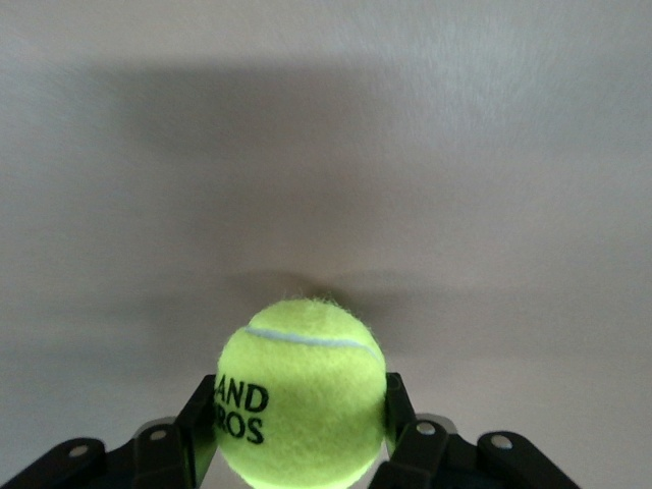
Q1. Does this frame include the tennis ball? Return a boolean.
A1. True

